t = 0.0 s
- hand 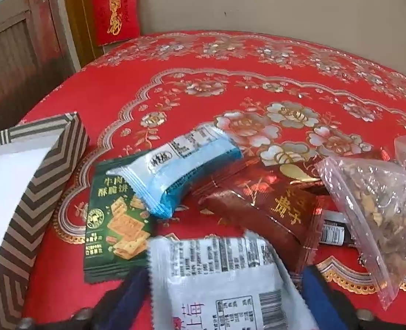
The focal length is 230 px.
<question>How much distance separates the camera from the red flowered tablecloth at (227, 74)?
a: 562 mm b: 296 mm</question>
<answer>b</answer>
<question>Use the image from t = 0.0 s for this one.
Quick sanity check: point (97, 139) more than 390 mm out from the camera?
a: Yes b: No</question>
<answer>b</answer>
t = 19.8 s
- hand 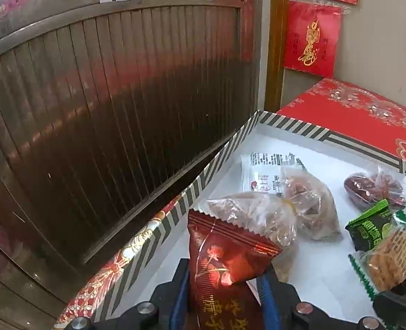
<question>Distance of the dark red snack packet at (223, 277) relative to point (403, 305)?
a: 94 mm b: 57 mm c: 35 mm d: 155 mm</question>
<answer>a</answer>
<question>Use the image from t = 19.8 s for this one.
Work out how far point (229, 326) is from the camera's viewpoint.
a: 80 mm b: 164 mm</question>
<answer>a</answer>
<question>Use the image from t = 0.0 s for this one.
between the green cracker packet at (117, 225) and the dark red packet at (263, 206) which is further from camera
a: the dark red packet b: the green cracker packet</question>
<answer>b</answer>
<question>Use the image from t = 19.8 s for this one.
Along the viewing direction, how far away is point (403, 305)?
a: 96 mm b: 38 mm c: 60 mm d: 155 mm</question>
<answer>c</answer>
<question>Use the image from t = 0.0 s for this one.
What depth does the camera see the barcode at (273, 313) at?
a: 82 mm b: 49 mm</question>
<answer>a</answer>
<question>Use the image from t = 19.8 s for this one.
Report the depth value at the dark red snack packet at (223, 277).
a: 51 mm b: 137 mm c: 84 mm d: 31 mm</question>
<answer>c</answer>
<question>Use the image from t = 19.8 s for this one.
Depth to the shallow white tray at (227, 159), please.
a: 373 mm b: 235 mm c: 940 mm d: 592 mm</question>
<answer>b</answer>
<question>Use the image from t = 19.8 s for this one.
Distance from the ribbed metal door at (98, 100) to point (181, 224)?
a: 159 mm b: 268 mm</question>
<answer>b</answer>
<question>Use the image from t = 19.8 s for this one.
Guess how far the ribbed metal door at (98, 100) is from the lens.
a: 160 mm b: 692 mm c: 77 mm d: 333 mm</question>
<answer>d</answer>
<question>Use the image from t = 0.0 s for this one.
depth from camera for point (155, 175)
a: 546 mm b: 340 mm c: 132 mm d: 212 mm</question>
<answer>c</answer>
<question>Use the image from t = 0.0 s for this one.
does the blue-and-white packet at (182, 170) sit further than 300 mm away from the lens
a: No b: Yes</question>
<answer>a</answer>
